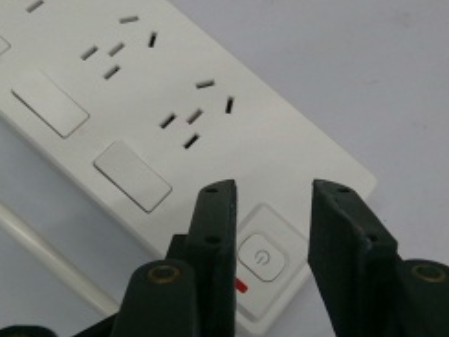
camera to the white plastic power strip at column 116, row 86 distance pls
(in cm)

The depth of the white plastic power strip at column 116, row 86 is 16 centimeters.

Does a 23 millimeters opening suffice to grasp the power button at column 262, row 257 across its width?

yes

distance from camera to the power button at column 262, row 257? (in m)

Relative to the camera, the power button at column 262, row 257 sits at a depth of 0.15 meters.

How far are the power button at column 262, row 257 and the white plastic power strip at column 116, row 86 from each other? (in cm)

In the real scene, the power button at column 262, row 257 and the white plastic power strip at column 116, row 86 are separated by 9 centimeters, point to point.

